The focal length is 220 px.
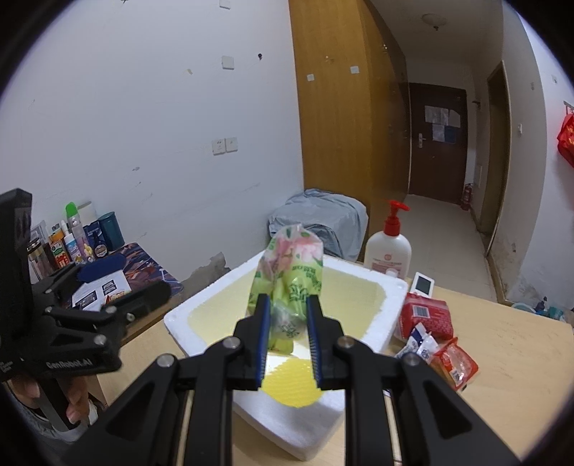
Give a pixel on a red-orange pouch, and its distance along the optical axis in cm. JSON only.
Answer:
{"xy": [456, 362], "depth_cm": 21.4}

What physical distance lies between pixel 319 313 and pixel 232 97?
4.362 ft

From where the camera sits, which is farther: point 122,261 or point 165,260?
point 165,260

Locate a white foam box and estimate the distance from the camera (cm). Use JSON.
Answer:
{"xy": [201, 308], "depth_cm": 19.9}

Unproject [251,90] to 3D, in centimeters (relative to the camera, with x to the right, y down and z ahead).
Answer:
(-22.7, -96.3, 111.8)

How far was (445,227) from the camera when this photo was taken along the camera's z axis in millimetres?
2250

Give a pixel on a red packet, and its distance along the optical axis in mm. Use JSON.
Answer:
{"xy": [427, 315], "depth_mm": 274}

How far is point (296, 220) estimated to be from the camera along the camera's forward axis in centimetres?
141.4

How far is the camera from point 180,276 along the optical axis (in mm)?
1092

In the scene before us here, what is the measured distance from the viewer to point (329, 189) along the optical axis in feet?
5.578

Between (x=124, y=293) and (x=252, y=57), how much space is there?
57.50 inches

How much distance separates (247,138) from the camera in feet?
4.002

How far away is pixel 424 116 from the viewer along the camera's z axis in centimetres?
268.1

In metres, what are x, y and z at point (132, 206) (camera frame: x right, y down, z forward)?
(-0.690, -0.166, 0.793)

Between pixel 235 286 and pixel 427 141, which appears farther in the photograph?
pixel 427 141

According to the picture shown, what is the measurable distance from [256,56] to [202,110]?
590 mm

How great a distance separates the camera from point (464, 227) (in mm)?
2222

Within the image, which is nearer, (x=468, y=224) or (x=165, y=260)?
(x=165, y=260)

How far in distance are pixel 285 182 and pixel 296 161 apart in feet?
0.707

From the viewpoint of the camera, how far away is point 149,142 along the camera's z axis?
0.770 meters
